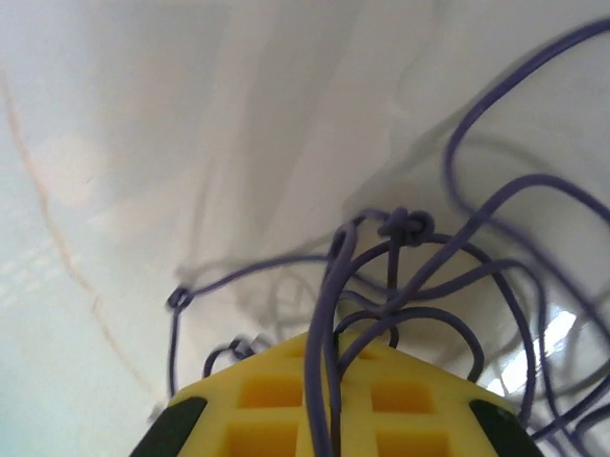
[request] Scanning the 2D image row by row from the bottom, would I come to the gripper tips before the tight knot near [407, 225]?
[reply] yes
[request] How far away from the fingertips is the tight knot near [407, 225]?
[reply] 3.5 cm
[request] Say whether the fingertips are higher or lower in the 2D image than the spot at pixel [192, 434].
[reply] higher
